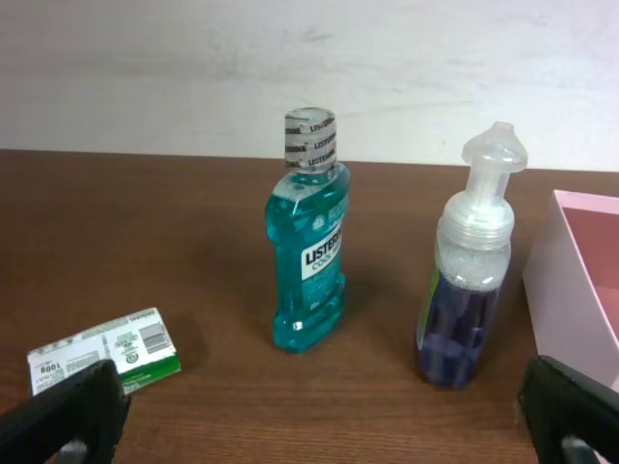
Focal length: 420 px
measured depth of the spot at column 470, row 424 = 27cm
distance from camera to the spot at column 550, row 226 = 35cm
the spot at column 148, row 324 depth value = 31cm
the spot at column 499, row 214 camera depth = 23cm
